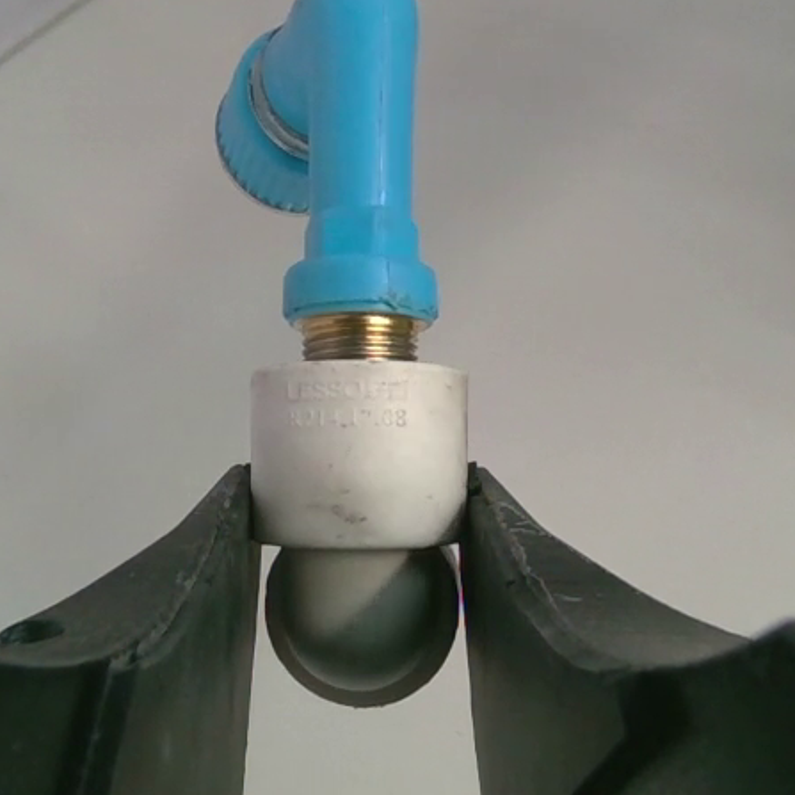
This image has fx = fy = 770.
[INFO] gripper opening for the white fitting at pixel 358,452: 3.5 centimetres
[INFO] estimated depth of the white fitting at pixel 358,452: 11.9 centimetres
